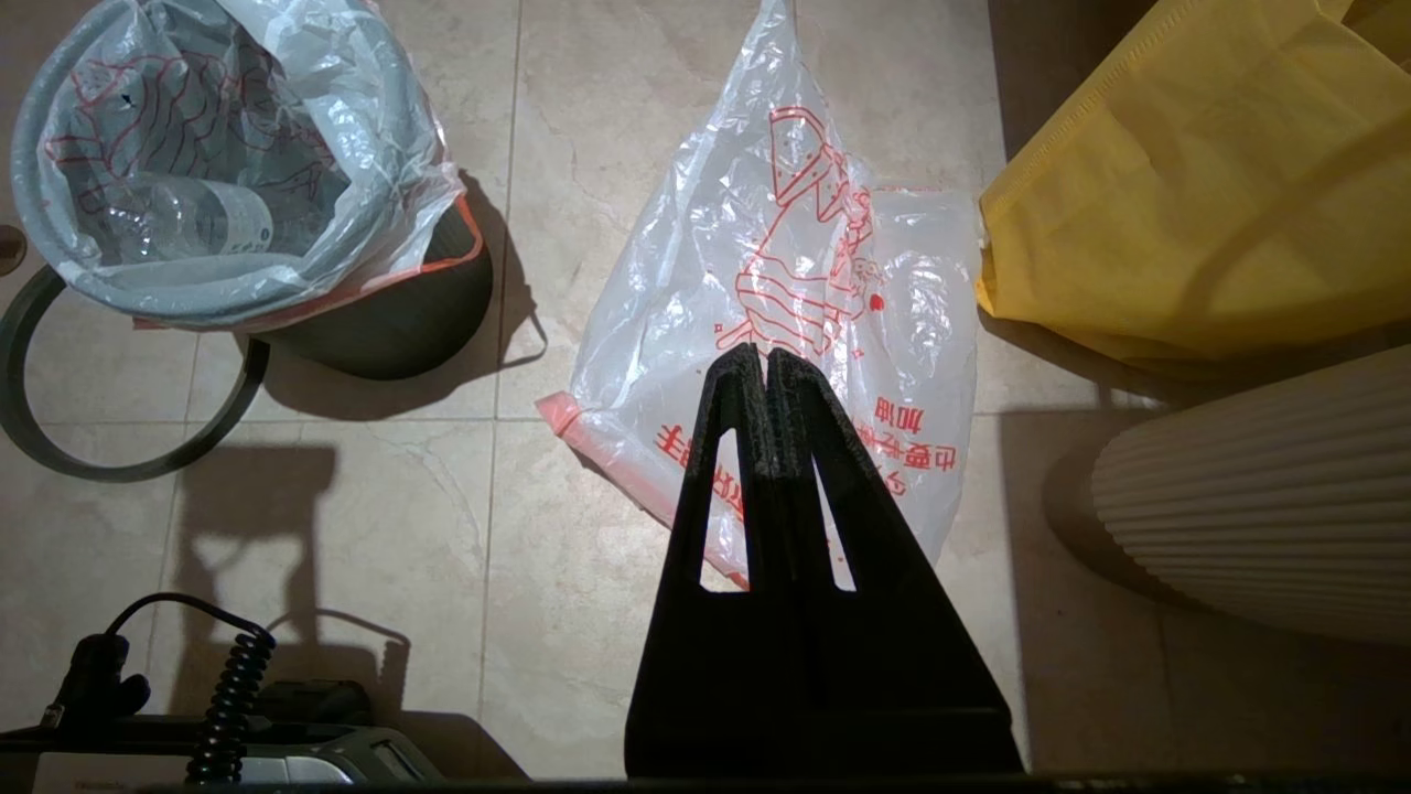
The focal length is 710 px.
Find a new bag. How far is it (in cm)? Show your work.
Position in the image: (771, 277)
Opposite edges: (641, 215), (973, 398)
Size in pixels = sqrt((973 - 641)^2 + (398 - 215)^2) = 379 px
Real size ≈ 32.6 cm
Distance = focal length * real size / size in pixels = 710 * 32.6 / 379 = 61.1 cm
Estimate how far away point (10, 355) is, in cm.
68.7
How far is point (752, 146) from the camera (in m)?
0.62
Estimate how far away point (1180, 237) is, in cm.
49.0
